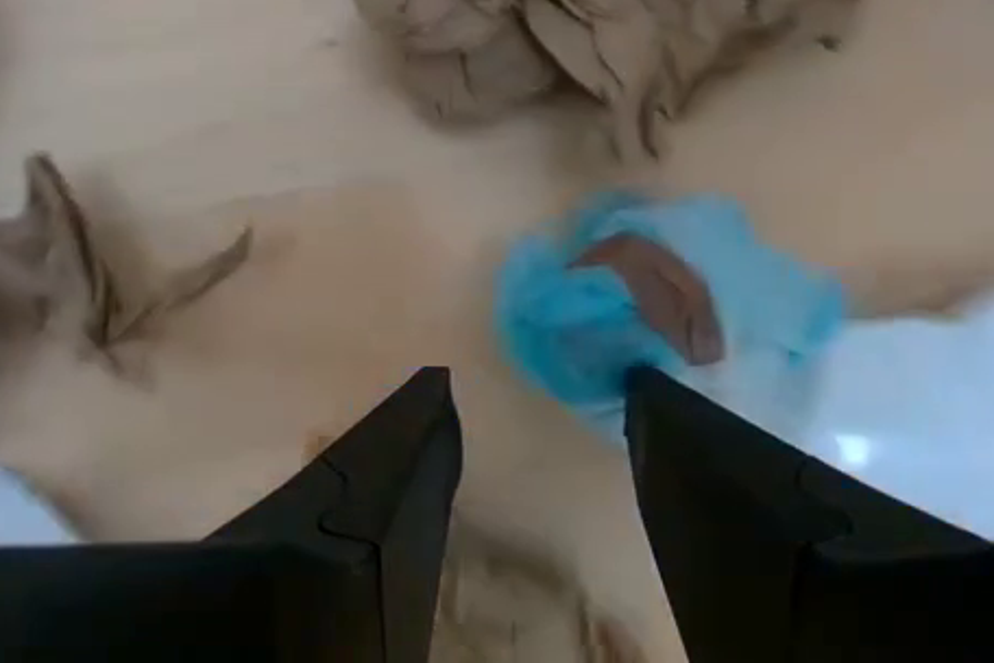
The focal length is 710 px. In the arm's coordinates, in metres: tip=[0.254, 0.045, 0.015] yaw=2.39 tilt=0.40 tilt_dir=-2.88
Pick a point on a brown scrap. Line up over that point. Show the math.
Brown scrap: pixel (663, 304)
Going straight down, the gripper lands at: (505, 376)
Offset right in the image ~ 0.020 m
Offset up in the image ~ 0.015 m
Image right, in the arm's axes = (cos(yaw), sin(yaw)) = (cos(2.39), sin(2.39)) = (-0.731, 0.683)
Image up, in the arm's axes = (-sin(yaw), cos(yaw)) = (-0.683, -0.731)
Move = offset right * image right + offset up * image up = 0.020 * (-0.731, 0.683) + 0.015 * (-0.683, -0.731) = (-0.025, 0.003) m
Target = tip + move = (0.254, 0.045) + (-0.025, 0.003) = (0.229, 0.048) m
Distance to move = sqrt((-0.025)**2 + 0.003**2) = 0.025 m
Lined up to begin with (within 0.02 m)? 0.025 >= 0.02, so no
